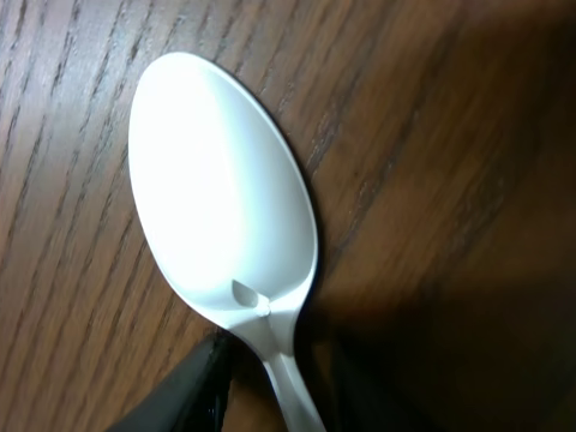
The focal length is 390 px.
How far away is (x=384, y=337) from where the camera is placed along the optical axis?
0.094 m

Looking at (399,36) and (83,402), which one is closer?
(399,36)

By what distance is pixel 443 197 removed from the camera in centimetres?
8.3

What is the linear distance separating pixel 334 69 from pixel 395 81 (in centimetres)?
1.2

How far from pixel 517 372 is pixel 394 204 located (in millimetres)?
53

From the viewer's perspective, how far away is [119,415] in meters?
0.105

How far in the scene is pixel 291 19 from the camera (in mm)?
74

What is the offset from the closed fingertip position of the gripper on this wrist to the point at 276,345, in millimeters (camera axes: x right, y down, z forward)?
(1, -5, -9)

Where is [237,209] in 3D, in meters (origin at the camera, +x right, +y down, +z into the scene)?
(-0.010, -0.001, 0.078)

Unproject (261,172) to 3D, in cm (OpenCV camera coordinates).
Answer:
(-0.5, -0.9, 7.7)

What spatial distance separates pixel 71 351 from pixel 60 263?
25 millimetres

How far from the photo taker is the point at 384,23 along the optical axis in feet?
0.241

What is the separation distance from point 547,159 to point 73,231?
105mm

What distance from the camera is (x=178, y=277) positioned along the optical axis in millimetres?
84

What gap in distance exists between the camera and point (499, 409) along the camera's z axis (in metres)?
0.098

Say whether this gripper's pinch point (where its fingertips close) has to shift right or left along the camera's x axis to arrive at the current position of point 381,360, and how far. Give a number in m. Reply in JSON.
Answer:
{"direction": "right", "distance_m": 0.027}

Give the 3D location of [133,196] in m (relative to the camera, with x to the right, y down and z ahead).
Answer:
(-0.034, -0.004, 0.086)

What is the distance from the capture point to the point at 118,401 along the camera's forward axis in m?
0.103

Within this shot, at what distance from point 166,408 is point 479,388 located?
7.7 centimetres

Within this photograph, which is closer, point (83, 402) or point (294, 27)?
point (294, 27)

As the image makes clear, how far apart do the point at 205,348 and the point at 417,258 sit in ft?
0.164

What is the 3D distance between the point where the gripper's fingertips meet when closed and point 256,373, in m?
0.007

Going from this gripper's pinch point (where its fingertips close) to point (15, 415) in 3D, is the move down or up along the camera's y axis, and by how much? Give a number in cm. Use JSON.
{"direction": "down", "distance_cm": 2.3}

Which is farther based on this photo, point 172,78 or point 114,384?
point 114,384

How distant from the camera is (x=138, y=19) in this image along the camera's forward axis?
0.247 ft
